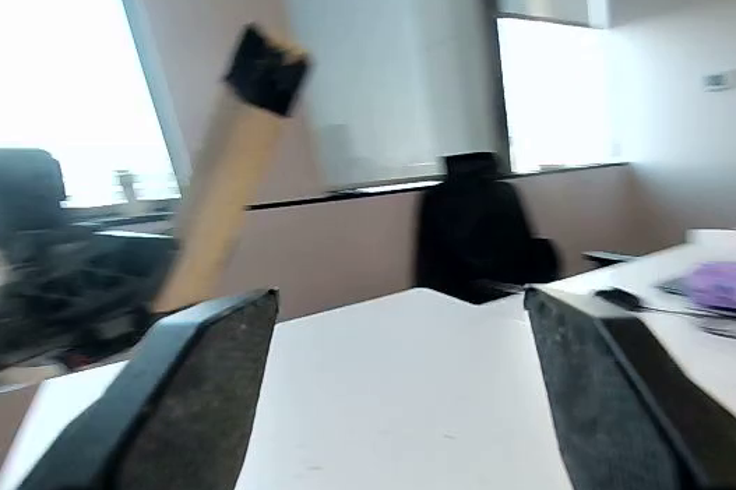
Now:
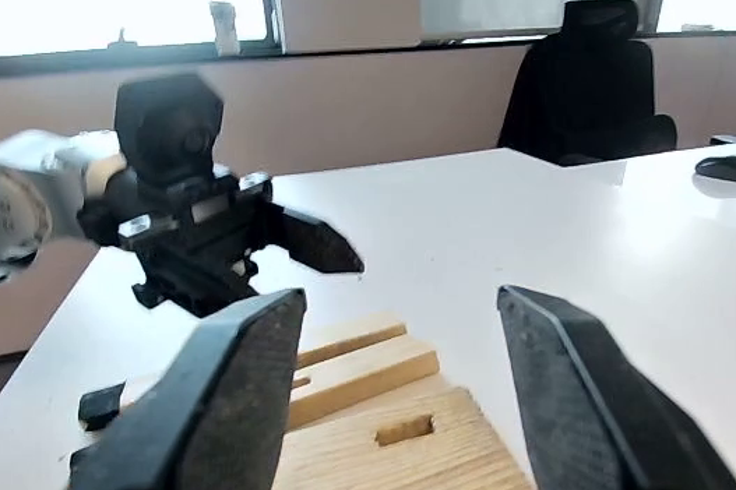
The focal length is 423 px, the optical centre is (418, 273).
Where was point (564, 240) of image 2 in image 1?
[495, 387]
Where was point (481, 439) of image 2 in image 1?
out of view
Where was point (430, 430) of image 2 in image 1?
out of view
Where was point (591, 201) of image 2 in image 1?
[510, 338]
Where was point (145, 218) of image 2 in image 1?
out of view
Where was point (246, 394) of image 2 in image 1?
on the gripper
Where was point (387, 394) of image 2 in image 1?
out of view
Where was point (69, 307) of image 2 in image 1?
out of view
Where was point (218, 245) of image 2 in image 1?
out of view
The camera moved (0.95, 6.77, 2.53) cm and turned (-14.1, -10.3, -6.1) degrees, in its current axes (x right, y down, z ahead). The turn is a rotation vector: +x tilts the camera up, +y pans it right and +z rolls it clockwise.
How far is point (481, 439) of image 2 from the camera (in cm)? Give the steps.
Match in image 1: out of view, so can't triangulate
Depth ≈ 23.7 cm
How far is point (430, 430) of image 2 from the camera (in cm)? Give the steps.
Match in image 1: out of view, so can't triangulate
Depth ≈ 25.3 cm
